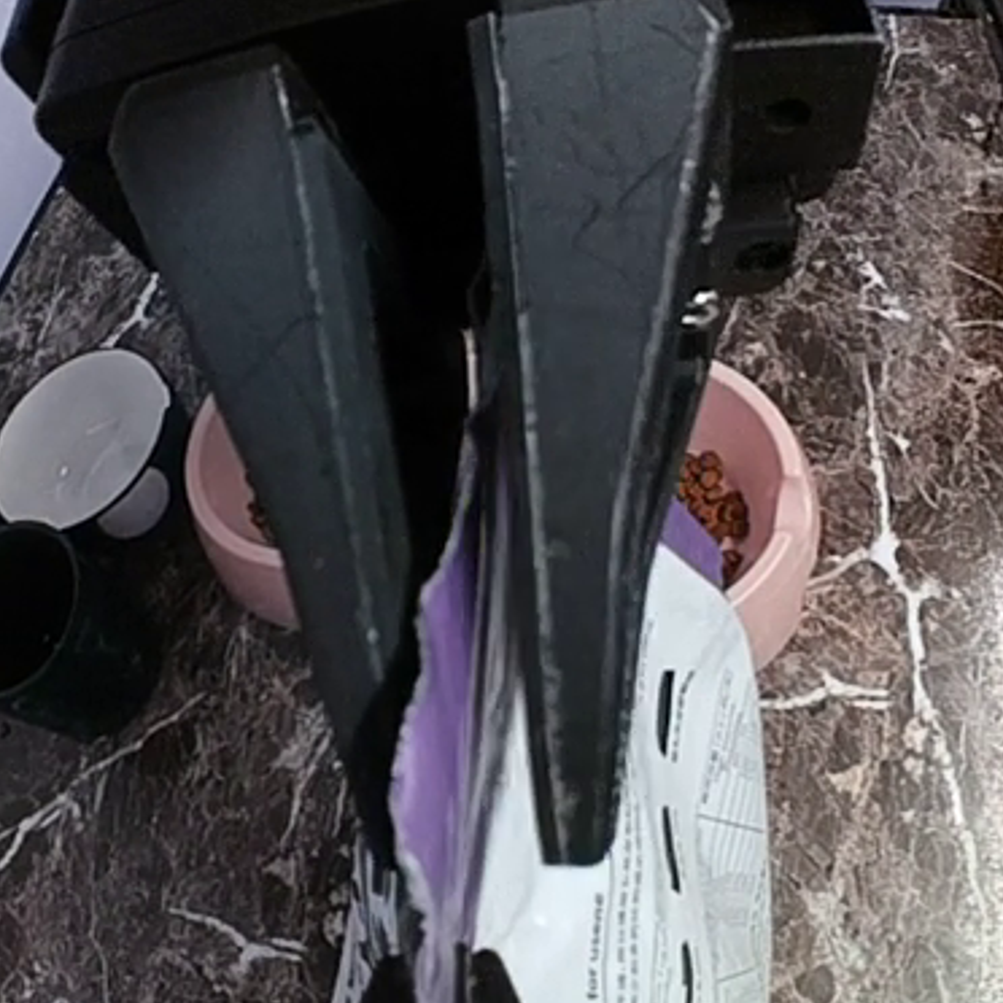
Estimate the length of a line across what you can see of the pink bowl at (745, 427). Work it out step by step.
Real size ≈ 11.5 cm
Opposite edges: (724, 368), (796, 628)
Size in pixels = √((796 − 724)² + (628 − 368)²) = 270 px
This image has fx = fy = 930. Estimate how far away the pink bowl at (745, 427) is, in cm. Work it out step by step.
Depth = focal length × real size / size in pixels = 930 × 11.5 / 270 = 39.6 cm
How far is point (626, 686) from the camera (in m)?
0.072
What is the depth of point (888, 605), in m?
0.366
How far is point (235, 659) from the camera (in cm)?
44.3
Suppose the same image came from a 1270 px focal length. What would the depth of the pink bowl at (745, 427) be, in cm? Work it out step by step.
Depth = focal length × real size / size in pixels = 1270 × 11.5 / 270 = 54.1 cm
